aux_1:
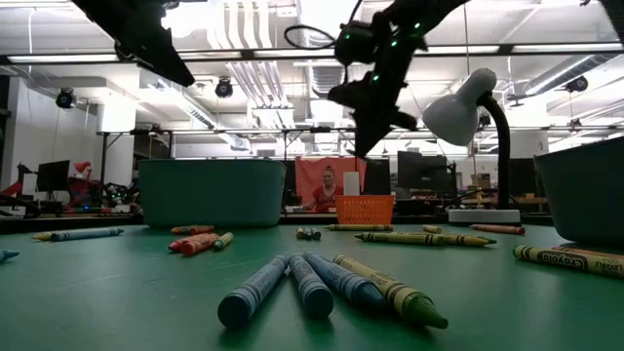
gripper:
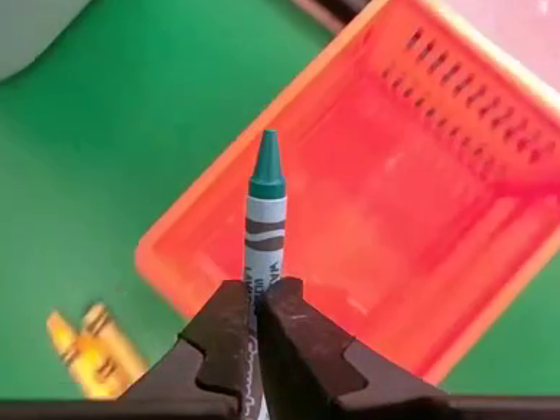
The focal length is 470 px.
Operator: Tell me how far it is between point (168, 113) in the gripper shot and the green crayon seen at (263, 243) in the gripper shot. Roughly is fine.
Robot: 15 cm
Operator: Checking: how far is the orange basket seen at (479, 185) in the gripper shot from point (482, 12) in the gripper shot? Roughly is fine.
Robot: 9 cm
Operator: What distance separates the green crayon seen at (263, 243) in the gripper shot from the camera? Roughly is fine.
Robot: 10 cm
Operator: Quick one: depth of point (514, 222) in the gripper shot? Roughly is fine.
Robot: 21 cm
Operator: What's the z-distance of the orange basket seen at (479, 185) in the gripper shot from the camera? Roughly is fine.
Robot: 24 cm
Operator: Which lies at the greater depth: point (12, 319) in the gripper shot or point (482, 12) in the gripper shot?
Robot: point (482, 12) in the gripper shot
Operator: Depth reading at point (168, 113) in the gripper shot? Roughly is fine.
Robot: 23 cm
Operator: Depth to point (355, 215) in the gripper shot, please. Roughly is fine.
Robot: 24 cm
